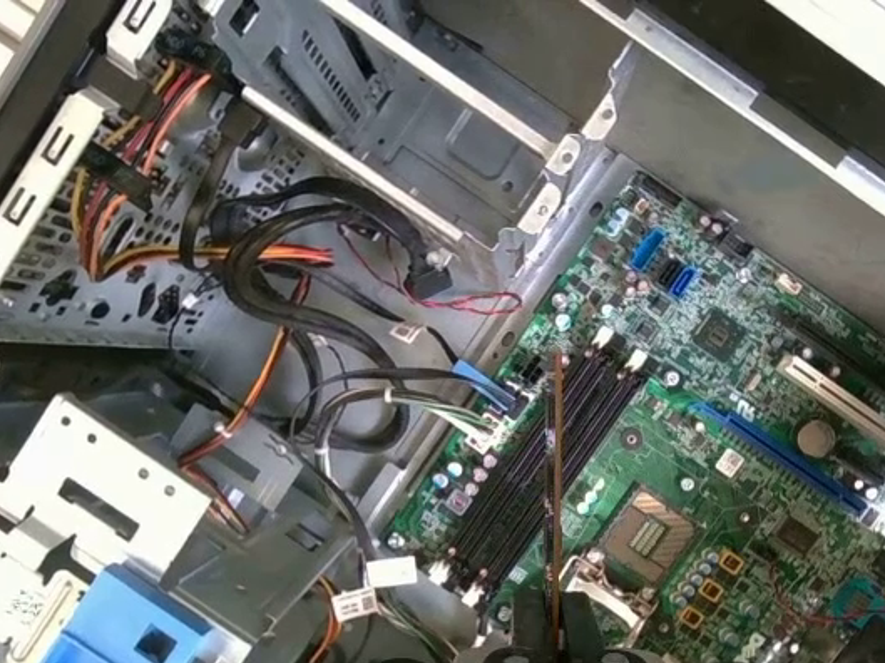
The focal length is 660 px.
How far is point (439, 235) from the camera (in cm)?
25.9
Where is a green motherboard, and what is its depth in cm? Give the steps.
Location: (782, 452)
Opposite edges: (512, 351), (881, 603)
Apparent span = √((881 − 512)² + (603 − 351)²) = 447 px
Physical span ≈ 23.7 cm
Distance = focal length × physical span ÷ apparent span = 660 × 23.7 ÷ 447 = 35.0 cm
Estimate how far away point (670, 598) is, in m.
0.359
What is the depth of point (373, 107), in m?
0.344
